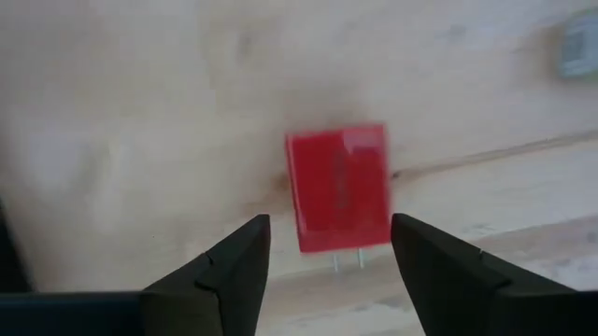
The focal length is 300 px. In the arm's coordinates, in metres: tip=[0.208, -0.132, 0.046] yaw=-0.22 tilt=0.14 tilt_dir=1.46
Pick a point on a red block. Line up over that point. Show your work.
Red block: at (334, 158)
Going straight down, the gripper lands at: (325, 200)
Error right in the image ≈ 0.004 m
Error up in the image ≈ 0.019 m
Image right, in the arm's axes = (cos(yaw), sin(yaw)) = (cos(-0.22), sin(-0.22)) = (0.976, -0.218)
Image up, in the arm's axes = (-sin(yaw), cos(yaw)) = (0.218, 0.976)
Move = error right * image right + error up * image up = 0.004 * (0.976, -0.218) + 0.019 * (0.218, 0.976) = (0.008, 0.018) m
Goal = tip + move = (0.208, -0.132) + (0.008, 0.018) = (0.216, -0.114) m
Distance to move = sqrt(0.008^2 + 0.018^2) = 0.01970 m
Already lined up (within 0.02 m)? 0.01970 < 0.02, so yes
